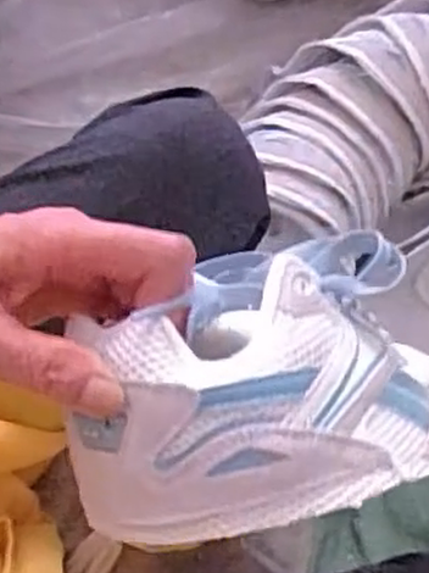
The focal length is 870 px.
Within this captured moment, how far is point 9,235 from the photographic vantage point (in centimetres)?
31.4

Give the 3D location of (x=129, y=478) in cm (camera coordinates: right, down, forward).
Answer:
(-3.0, 6.8, 30.6)

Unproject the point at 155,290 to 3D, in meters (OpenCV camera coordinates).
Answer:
(-0.022, 0.002, 0.314)

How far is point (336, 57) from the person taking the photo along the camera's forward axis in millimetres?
832

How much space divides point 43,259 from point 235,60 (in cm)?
69.0

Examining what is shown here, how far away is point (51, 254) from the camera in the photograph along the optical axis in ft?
1.03

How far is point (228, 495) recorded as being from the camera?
0.977 feet

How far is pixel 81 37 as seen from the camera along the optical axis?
0.95 meters

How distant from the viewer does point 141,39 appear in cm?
95.1

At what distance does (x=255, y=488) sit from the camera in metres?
0.30

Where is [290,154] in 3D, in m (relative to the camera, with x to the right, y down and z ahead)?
(0.070, -0.123, 0.814)

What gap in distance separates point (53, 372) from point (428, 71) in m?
0.61

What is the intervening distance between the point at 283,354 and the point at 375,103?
571 millimetres

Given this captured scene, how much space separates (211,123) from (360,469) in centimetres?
24.4

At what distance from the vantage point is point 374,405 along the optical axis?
329mm

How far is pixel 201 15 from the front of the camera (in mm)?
955
